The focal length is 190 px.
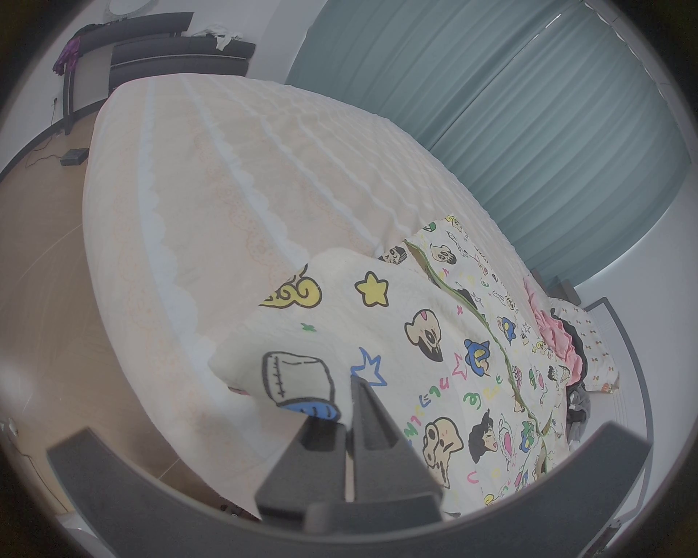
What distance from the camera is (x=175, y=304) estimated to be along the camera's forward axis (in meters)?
0.075

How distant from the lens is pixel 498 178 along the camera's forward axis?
40.09 inches

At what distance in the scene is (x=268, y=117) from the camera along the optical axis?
0.739ft

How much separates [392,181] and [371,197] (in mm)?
112

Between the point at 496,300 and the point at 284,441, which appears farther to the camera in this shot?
the point at 496,300

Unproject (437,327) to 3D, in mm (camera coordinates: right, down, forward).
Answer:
(69, 37, 136)

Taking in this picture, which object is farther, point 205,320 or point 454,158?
point 454,158

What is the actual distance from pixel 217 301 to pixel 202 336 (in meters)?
0.020

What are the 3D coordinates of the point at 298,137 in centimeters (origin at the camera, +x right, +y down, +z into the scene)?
(-7.3, -20.8, 23.0)

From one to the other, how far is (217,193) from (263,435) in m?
0.159

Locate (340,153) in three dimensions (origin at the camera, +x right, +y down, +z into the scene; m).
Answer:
(-0.013, -0.198, 0.262)

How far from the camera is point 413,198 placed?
312 mm

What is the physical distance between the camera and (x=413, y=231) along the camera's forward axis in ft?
0.780

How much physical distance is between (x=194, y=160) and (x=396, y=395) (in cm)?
23.8

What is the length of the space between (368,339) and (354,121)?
2.041 ft

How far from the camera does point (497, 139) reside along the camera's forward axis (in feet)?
2.891

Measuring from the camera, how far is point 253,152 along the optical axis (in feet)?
0.532

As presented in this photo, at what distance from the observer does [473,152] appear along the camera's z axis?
1.026 meters

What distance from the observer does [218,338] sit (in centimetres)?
7.9

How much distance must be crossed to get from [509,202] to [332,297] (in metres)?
1.630

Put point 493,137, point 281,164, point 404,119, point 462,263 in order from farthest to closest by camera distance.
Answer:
point 404,119, point 493,137, point 462,263, point 281,164

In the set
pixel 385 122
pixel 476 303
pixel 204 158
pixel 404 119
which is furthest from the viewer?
pixel 404 119

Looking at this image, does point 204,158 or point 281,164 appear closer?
point 204,158
